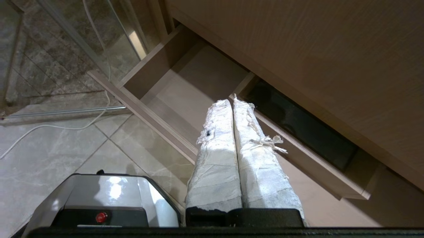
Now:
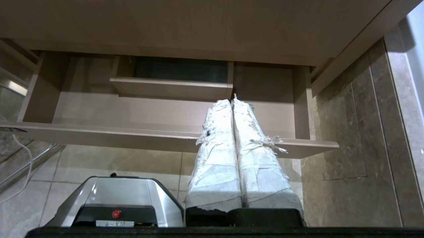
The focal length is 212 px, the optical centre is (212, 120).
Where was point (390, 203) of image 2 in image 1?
out of view
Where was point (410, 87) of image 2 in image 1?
out of view
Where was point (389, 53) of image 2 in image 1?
out of view
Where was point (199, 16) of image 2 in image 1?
out of view
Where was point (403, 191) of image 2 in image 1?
out of view
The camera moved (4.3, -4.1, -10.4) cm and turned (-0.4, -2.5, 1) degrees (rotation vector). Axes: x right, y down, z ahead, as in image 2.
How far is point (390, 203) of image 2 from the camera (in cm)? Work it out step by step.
In image 1: out of view, so can't triangulate
Depth by eye ≈ 49.0 cm
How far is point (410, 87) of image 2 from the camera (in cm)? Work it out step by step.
In image 1: out of view, so can't triangulate
Depth by eye ≈ 49.8 cm
